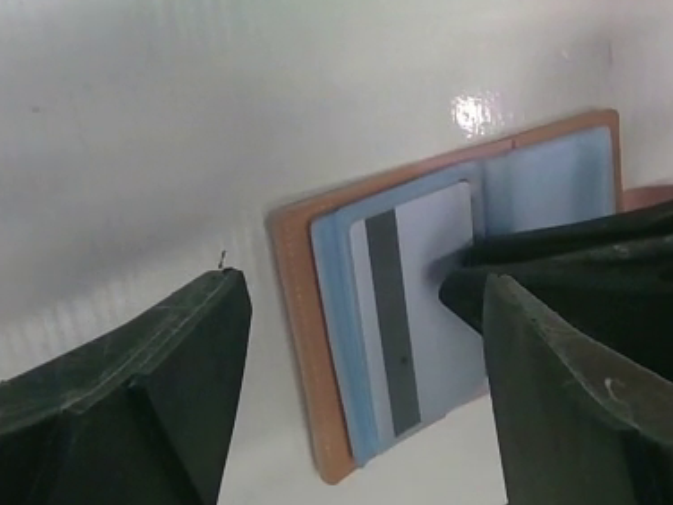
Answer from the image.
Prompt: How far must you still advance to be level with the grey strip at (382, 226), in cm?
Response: I'd say 6 cm.

